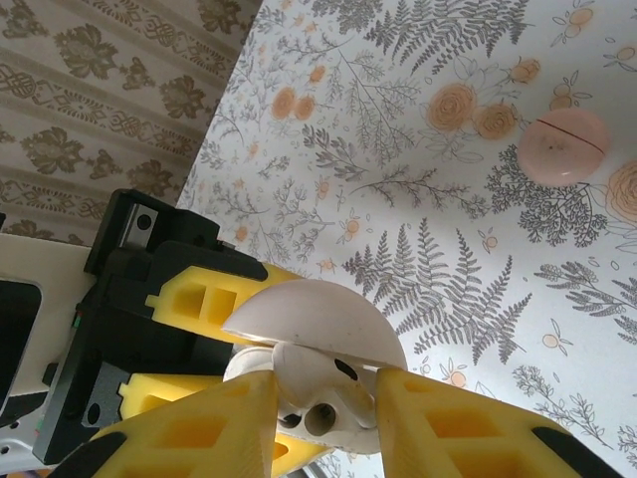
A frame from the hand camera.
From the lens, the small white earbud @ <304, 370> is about 9.1cm away.
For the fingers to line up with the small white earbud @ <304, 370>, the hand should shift 0.5cm to the left.
